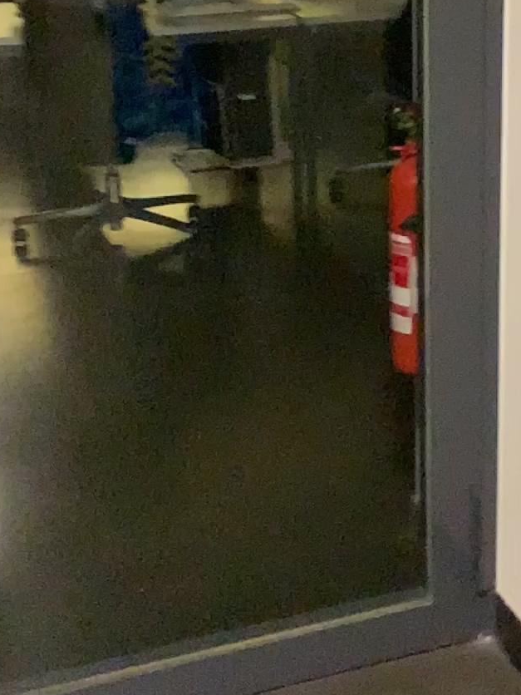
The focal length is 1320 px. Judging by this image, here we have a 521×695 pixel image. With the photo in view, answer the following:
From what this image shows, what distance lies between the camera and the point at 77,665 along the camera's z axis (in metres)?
2.32

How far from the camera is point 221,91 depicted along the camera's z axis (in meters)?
4.80

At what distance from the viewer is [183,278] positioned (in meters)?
4.13

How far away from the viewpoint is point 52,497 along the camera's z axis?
297 centimetres

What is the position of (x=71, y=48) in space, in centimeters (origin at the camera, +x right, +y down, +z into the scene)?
(-62, -98, 433)

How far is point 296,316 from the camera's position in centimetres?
383

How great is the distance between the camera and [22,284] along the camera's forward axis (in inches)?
165

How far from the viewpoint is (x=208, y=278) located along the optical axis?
4114 millimetres

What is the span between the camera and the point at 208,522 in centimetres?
284

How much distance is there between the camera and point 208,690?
89.2 inches
